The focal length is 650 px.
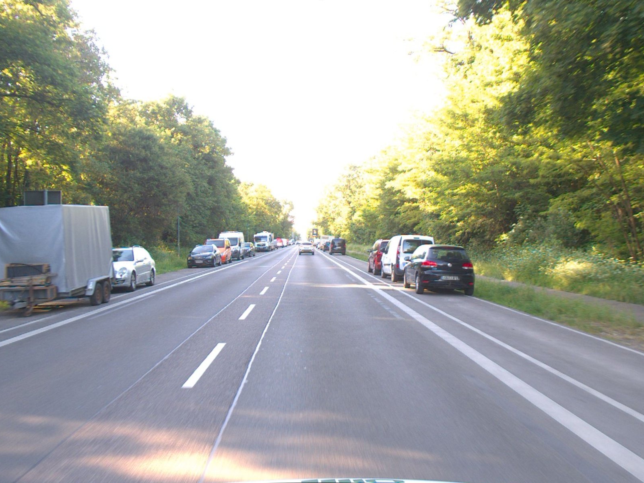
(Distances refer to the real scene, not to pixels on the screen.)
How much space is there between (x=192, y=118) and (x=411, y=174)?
97.3 ft

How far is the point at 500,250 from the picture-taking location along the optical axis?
3409 cm

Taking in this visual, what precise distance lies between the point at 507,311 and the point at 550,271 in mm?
11097

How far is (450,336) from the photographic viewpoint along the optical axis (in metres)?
10.6

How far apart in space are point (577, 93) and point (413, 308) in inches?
255

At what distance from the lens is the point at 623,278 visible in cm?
1919

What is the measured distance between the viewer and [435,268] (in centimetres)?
1940

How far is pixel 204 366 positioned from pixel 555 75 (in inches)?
449

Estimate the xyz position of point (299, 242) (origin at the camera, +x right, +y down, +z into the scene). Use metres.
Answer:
(-2.61, 0.14, 76.16)

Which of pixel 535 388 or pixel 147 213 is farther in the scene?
pixel 147 213

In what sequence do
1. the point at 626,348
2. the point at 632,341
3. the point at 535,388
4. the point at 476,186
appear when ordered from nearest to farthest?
1. the point at 535,388
2. the point at 626,348
3. the point at 632,341
4. the point at 476,186

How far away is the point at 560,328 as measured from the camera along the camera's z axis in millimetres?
11700

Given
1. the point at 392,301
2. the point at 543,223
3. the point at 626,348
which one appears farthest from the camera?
the point at 543,223

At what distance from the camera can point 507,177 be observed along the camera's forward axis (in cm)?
3634

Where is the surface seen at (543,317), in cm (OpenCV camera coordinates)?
(457, 150, 1344)

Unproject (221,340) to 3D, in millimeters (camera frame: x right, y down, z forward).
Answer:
(-1546, 1449, 9988)

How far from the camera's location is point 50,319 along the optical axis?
13.6 metres

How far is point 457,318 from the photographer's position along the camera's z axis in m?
12.9

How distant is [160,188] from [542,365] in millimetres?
45288

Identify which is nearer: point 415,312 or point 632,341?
point 632,341

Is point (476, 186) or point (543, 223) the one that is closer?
point (543, 223)

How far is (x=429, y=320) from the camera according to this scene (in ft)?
41.4

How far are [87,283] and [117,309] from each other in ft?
6.13
